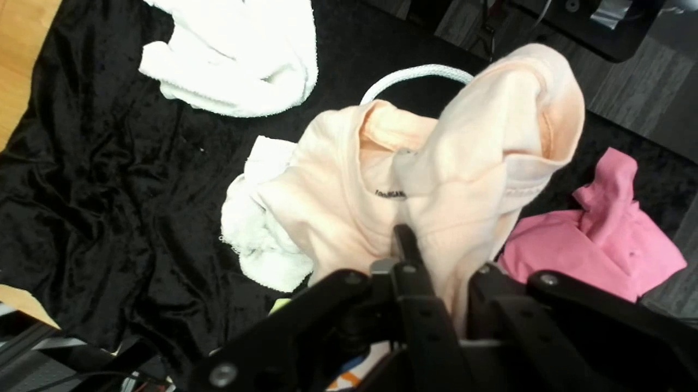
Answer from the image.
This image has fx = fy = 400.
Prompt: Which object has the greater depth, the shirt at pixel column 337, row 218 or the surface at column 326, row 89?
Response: The surface at column 326, row 89 sits farther back.

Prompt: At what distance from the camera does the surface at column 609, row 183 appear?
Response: I'd estimate 49.8cm.

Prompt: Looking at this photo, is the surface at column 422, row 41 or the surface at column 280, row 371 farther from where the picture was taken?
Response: The surface at column 422, row 41 is further.

